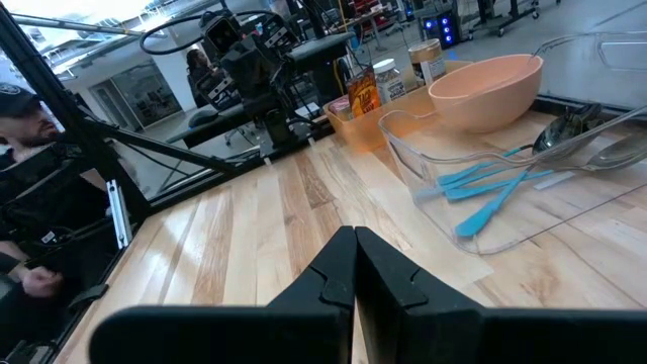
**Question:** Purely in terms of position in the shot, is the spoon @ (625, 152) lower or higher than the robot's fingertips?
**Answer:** Higher.

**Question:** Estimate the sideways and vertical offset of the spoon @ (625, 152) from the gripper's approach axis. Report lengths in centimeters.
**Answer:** Right 29.3 cm and down 3.0 cm.

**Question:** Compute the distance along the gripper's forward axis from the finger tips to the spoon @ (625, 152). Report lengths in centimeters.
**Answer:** About 22.3 cm.

